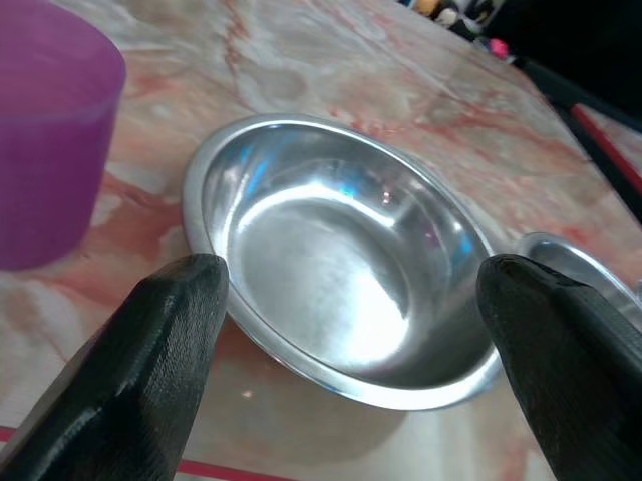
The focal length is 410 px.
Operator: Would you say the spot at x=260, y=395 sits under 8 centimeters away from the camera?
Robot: No
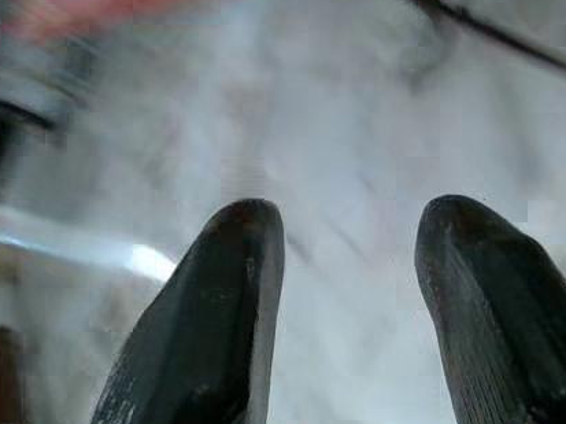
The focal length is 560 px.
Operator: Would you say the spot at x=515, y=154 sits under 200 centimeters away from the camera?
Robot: Yes
